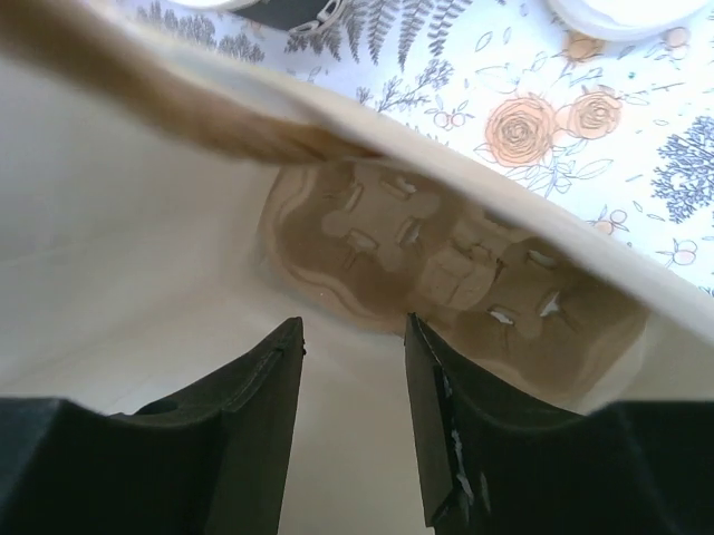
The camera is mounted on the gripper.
The depth of pixel (267,468) is 9.1 cm.
The actual distance between pixel (503,283) and pixel (267,468) is close to 22.1 cm.
Pixel (668,270) lies at a distance from pixel (391,298) of about 17.0 cm.
